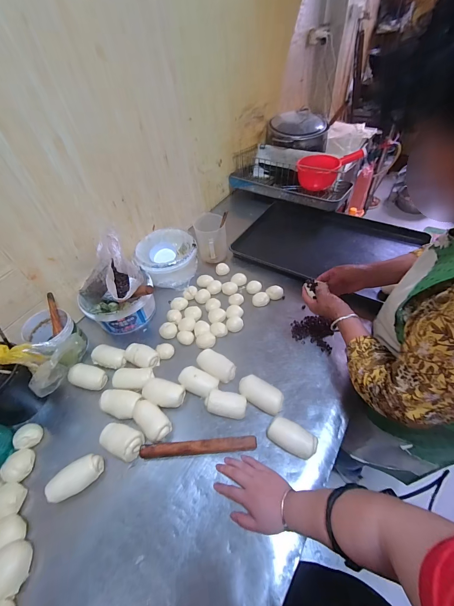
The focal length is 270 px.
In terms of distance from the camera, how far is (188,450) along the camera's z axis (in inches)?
22.15

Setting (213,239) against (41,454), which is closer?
(41,454)

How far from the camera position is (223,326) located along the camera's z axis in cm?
77.5

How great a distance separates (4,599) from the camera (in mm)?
434

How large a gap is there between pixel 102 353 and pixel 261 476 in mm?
484

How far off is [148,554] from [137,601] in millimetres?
58

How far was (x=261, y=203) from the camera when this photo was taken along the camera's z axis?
1192mm

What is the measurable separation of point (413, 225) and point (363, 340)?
1.977 meters

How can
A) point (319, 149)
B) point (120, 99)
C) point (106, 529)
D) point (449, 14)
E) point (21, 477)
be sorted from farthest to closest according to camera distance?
point (319, 149) > point (120, 99) > point (21, 477) > point (106, 529) > point (449, 14)

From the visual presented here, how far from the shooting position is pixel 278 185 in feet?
3.830

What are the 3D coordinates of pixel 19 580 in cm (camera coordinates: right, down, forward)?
(-34.8, 46.3, 45.6)

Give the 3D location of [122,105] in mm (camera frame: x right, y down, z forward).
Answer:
(-281, -530, 734)

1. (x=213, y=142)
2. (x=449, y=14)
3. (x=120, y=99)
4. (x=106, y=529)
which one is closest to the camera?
(x=449, y=14)

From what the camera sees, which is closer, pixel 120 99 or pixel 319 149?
pixel 120 99

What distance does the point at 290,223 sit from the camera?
1129mm

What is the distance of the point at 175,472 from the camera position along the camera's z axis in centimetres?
55.6

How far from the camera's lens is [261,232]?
1.103m

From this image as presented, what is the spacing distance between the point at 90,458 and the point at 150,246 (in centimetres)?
65.6

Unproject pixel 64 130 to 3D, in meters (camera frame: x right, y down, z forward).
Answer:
(-0.382, -0.406, 0.640)

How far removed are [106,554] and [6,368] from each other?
42.9 centimetres

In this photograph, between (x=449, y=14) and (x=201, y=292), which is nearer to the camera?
(x=449, y=14)

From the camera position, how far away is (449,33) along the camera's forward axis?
259mm

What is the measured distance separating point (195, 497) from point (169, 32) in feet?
3.854
